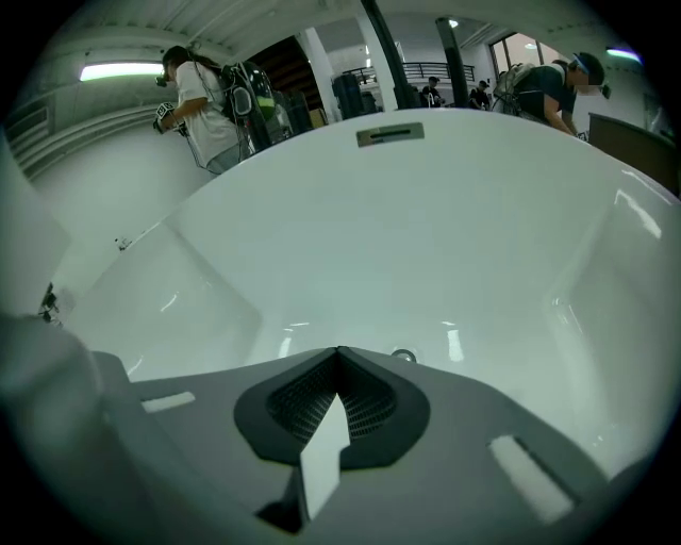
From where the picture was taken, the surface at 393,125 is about two hundred twenty-nine millimetres away.
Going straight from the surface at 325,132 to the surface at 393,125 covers one hundred thirty millimetres.
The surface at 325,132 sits two hundred fifty-eight millimetres from the camera.
